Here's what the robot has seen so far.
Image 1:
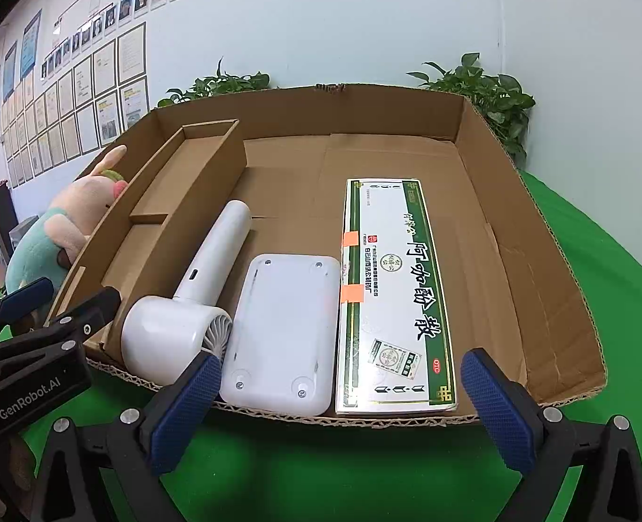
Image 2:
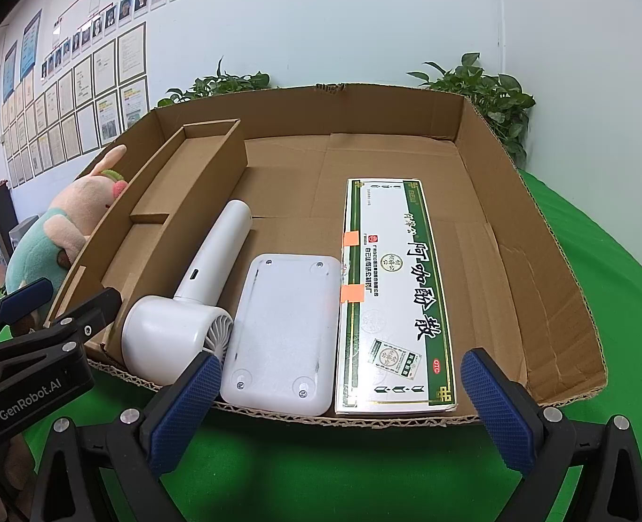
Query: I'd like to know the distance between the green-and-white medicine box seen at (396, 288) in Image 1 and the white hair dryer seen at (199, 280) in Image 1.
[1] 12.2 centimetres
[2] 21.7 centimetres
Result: 1
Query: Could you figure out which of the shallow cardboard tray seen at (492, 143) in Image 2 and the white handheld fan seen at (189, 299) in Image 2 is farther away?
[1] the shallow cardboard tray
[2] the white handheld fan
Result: 1
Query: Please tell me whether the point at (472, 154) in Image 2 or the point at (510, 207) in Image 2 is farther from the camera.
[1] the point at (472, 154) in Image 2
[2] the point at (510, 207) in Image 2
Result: 1
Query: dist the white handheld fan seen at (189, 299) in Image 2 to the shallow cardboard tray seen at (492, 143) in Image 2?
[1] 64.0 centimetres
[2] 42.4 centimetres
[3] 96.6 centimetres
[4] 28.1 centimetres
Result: 4
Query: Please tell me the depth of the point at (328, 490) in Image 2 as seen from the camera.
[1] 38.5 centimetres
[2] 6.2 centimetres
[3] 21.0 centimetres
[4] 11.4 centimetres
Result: 4
